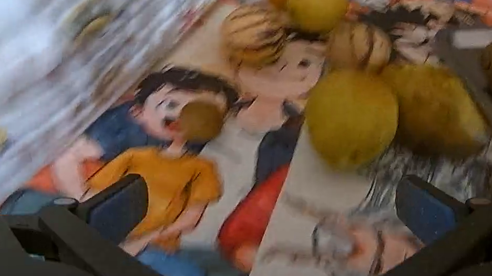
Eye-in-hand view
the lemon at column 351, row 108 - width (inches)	2.0
